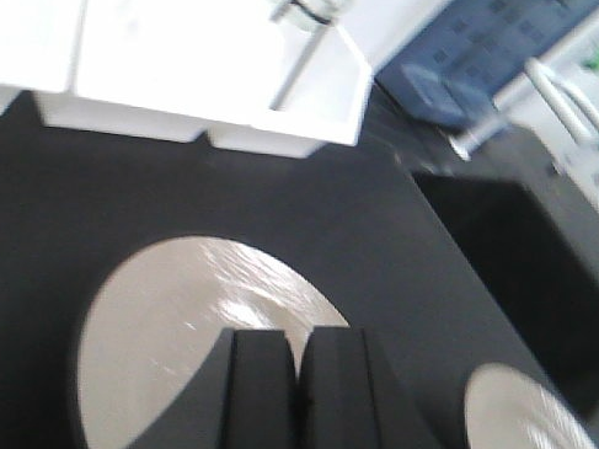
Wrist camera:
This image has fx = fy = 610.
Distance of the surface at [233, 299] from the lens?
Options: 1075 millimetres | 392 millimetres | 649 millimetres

392 millimetres

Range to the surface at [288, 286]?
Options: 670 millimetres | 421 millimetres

421 millimetres

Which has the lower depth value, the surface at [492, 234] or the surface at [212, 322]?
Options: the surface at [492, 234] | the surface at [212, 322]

the surface at [212, 322]

